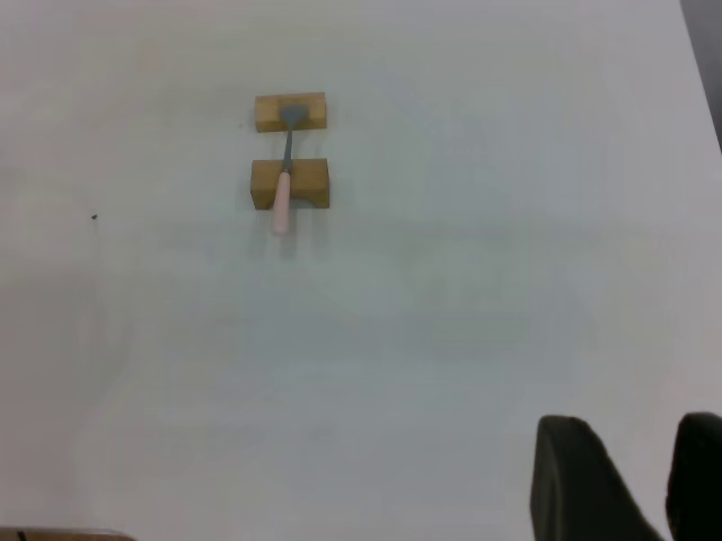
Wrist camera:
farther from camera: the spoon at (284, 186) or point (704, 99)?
point (704, 99)
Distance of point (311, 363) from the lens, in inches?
approximately 20.0 in
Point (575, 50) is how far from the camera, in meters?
approximately 0.657 m
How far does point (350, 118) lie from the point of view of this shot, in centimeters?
approximately 62.3 cm
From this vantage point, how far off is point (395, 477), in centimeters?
approximately 46.7 cm
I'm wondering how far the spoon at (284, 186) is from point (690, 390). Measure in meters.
approximately 0.333 m
